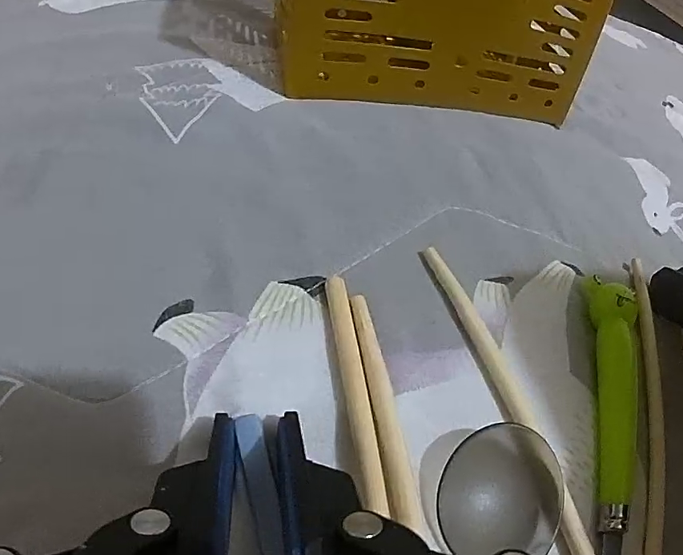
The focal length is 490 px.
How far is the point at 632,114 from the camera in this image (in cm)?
27.4

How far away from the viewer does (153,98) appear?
195 millimetres

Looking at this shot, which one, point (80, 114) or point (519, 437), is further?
point (80, 114)

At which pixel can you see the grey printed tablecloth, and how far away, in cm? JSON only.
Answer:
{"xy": [31, 199], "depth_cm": 15.3}

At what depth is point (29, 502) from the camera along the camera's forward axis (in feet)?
0.316

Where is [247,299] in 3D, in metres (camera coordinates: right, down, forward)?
(-0.028, 0.007, 0.145)

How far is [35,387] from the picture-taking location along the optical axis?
0.115m

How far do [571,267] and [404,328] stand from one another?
0.078 meters

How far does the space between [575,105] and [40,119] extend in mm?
284

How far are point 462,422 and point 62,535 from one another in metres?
0.110

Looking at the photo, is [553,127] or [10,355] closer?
[10,355]

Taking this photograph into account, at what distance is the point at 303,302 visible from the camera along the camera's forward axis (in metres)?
0.147

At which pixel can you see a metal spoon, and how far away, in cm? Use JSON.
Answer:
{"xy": [500, 504], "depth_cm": 11.5}

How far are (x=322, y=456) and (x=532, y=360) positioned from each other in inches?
2.92

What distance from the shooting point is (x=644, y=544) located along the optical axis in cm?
11.6

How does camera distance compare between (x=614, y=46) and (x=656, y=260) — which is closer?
(x=656, y=260)

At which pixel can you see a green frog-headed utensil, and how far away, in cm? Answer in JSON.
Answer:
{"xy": [616, 392], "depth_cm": 13.8}

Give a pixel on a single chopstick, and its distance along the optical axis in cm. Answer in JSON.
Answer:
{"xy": [496, 376], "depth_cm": 14.1}

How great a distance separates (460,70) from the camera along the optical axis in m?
0.214

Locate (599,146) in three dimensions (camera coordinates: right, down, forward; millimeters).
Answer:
(143, -71, 237)

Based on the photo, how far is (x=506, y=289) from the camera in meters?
0.164
